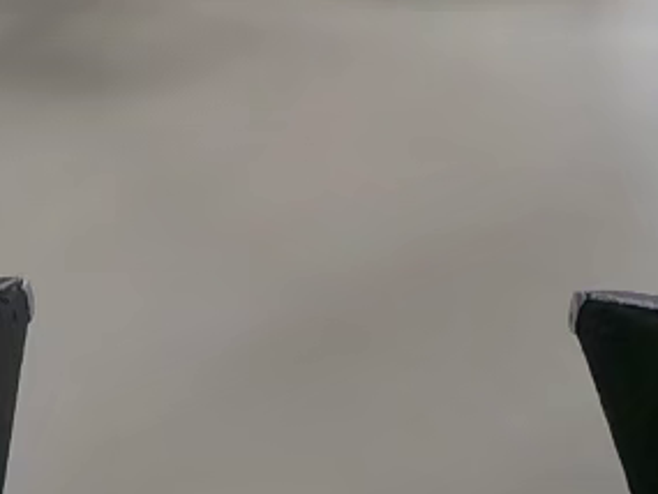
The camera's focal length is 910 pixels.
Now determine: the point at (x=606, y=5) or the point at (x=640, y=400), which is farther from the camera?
the point at (x=606, y=5)
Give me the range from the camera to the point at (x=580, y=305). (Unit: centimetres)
10.4 centimeters
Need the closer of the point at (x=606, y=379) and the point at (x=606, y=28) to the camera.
the point at (x=606, y=379)
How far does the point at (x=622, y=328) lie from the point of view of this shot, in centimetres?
9.4 centimeters
